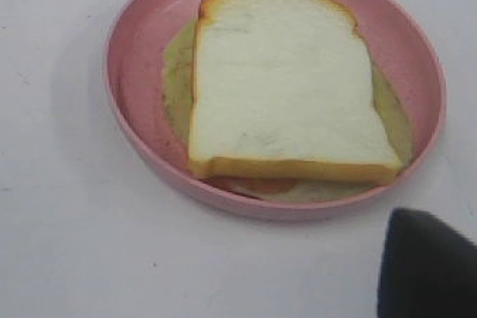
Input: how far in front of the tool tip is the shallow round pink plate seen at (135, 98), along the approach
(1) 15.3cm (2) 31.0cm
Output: 2
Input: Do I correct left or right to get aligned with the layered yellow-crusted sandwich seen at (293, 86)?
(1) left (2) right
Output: 2
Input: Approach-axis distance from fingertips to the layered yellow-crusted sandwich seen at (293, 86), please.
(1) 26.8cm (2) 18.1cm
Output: 1
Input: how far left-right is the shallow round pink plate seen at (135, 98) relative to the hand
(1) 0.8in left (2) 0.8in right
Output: 1
